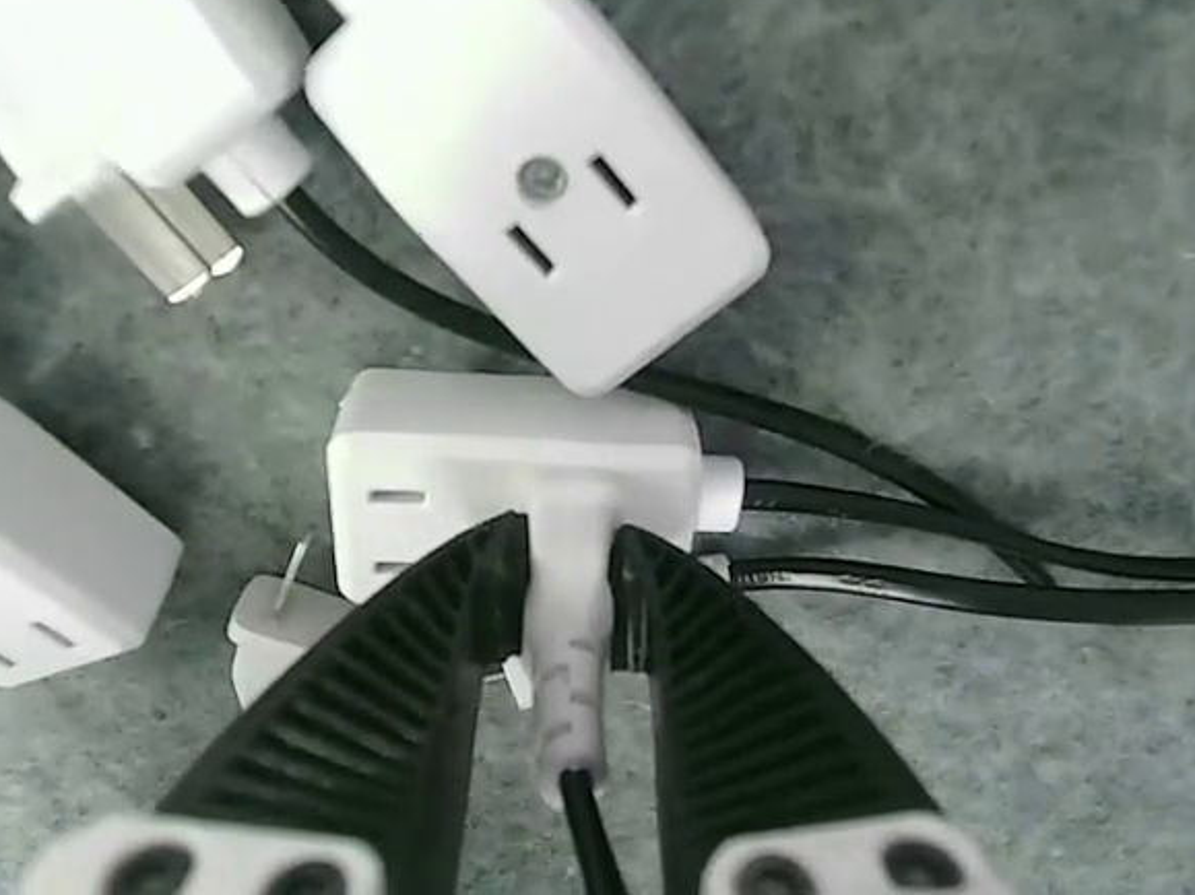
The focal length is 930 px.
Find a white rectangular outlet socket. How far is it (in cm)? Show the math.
Position in the image: (475, 112)
Opposite edges: (400, 216), (621, 39)
Size in the image = sqrt((621 - 400)^2 + (216 - 39)^2) = 283 px
Actual size: about 3.5 cm
Distance = focal length * actual size / size in the image = 930 * 3.5 / 283 = 11.5 cm
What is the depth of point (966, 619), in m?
0.17
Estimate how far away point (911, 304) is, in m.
0.14
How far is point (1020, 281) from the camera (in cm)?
13.8
